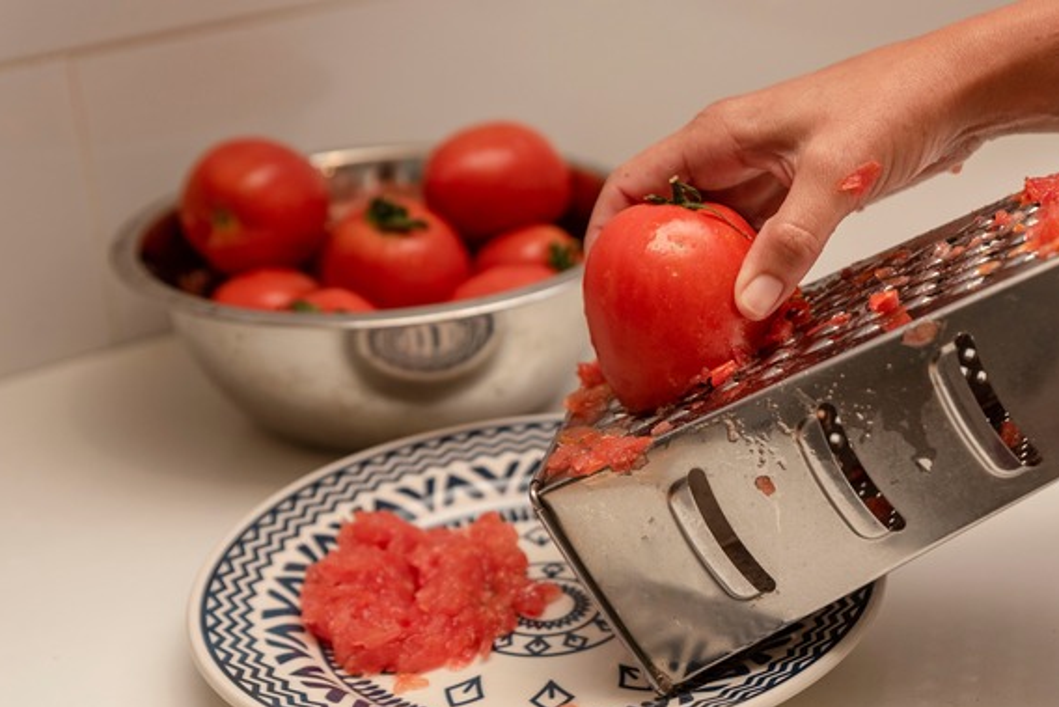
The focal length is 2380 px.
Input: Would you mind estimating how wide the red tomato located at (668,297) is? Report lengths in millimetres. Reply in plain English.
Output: To grasp the red tomato located at (668,297), the gripper must open about 71 mm.
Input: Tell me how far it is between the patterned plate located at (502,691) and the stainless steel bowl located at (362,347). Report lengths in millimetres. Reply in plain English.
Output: Going straight from the patterned plate located at (502,691) to the stainless steel bowl located at (362,347) covers 174 mm.
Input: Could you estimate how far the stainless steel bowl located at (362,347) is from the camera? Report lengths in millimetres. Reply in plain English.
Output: The range from the camera to the stainless steel bowl located at (362,347) is 895 mm.
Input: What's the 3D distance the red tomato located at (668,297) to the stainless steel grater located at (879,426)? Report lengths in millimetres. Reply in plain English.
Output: The Euclidean distance from the red tomato located at (668,297) to the stainless steel grater located at (879,426) measures 84 mm.
